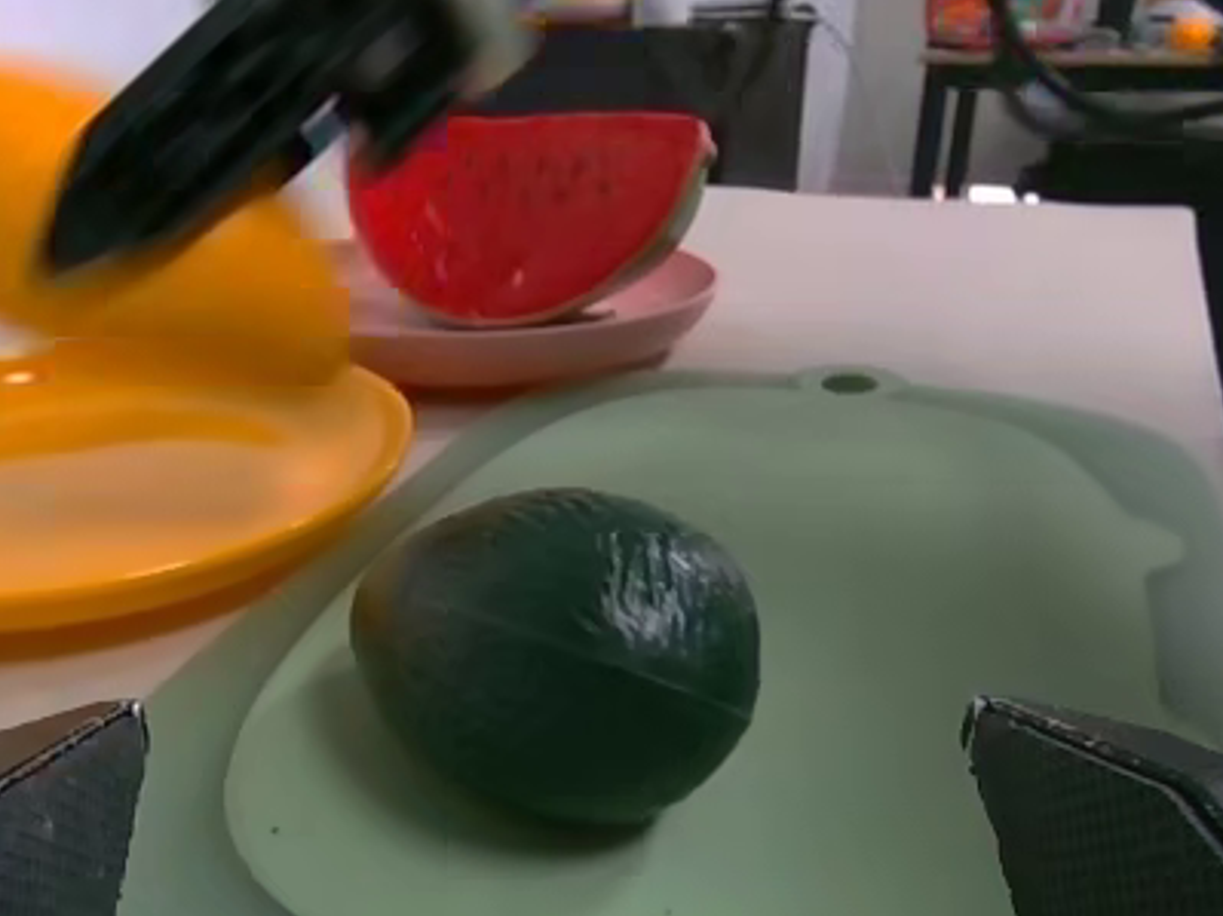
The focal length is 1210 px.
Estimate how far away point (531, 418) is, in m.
0.41
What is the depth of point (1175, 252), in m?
0.61
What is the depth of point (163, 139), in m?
0.25
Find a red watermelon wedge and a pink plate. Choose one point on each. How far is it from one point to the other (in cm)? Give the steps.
Red watermelon wedge: pixel (522, 200), depth ~ 48.4 cm
Pink plate: pixel (541, 341), depth ~ 41.6 cm
Difference in the image plane ~ 7.4 cm
Depth difference = 48.4 - 41.6 = 6.8 cm
Distance = sqrt(difference in the image plane**2 + depth difference**2) = sqrt(7.4**2 + 6.8**2) = 10.0 cm
